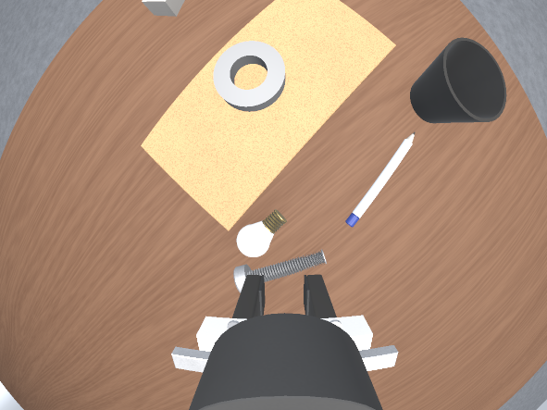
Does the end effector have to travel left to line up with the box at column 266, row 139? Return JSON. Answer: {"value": true}
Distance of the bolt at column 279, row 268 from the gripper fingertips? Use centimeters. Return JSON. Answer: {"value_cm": 8.9}
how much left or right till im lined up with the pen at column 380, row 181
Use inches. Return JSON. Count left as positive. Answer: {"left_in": -3.8}
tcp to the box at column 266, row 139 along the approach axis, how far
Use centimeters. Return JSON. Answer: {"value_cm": 7.6}
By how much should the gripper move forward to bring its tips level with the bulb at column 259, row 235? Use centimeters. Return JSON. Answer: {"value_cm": 7.8}
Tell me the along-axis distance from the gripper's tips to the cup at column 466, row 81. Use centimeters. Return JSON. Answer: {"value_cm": 6.0}
